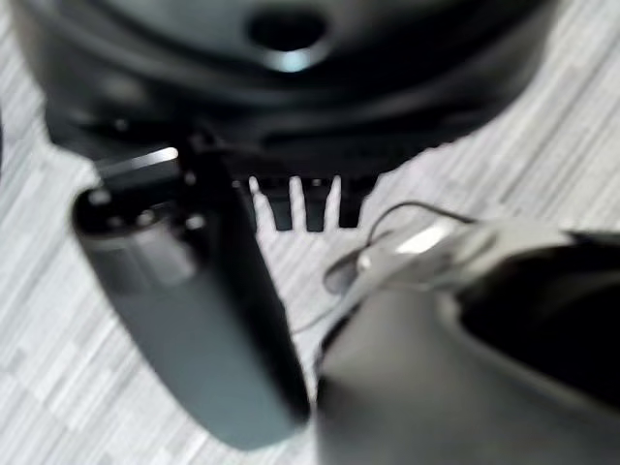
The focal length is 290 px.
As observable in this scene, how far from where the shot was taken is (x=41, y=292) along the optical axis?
2.204 feet

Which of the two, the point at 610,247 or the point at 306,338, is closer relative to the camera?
the point at 610,247

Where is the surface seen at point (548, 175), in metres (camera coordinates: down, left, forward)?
(-0.130, -0.465, 0.568)

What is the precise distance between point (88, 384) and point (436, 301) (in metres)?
0.836

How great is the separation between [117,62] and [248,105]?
21 mm

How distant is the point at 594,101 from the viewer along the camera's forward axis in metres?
0.559

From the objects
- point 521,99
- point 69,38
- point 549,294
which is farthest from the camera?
point 521,99

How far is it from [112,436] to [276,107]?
34.91 inches

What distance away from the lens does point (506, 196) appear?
572 millimetres

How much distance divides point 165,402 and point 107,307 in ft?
0.813

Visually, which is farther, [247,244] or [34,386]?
[34,386]

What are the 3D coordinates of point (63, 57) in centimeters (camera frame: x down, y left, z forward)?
(-3.0, 4.0, 4.7)

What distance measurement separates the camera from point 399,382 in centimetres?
10.6

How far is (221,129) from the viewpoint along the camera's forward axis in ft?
0.195

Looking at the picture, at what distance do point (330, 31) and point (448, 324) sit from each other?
0.100 m

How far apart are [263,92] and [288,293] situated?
57.1cm

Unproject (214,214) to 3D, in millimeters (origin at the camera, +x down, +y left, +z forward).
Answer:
(-6, 20, 62)

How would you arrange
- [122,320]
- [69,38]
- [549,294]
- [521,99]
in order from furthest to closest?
[521,99] > [549,294] > [122,320] > [69,38]

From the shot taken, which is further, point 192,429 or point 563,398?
point 192,429

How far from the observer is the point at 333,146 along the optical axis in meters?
0.064

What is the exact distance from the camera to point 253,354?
0.244 feet

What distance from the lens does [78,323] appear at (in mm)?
664

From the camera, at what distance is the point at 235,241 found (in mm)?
66
